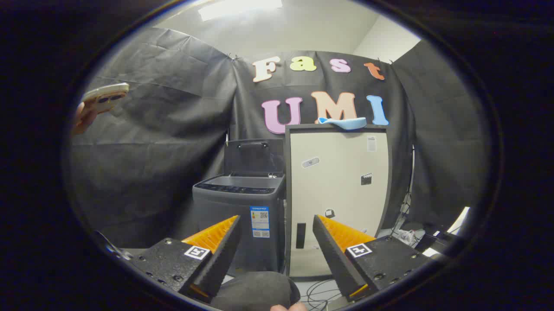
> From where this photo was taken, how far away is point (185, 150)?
0.606m.
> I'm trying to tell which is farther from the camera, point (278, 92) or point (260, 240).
Point (278, 92).
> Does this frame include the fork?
No.
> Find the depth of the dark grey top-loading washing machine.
0.429m.
